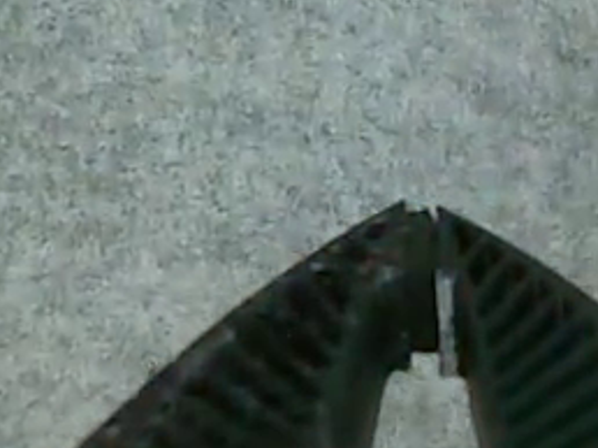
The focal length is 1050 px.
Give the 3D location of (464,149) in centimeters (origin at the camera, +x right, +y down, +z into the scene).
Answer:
(4.8, -2.1, 30.2)

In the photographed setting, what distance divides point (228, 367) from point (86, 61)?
7.18 inches

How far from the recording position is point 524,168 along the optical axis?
1.007 feet

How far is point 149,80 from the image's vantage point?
0.918ft

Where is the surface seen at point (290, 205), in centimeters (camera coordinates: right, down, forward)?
(-0.2, -0.5, 28.6)

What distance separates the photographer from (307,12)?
0.292 m

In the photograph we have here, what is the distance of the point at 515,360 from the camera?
108 mm

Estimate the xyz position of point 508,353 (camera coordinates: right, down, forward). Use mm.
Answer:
(22, 14, 109)

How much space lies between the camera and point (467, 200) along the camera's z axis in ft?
0.986

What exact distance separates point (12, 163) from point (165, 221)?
3.9 centimetres

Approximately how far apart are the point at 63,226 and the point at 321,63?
79 mm

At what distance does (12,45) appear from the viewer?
0.891ft

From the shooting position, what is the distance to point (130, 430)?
4.00 inches

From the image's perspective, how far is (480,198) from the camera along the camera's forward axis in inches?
11.89

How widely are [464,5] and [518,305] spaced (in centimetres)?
20.4

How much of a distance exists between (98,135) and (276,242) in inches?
2.08

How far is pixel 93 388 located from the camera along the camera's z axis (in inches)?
10.63
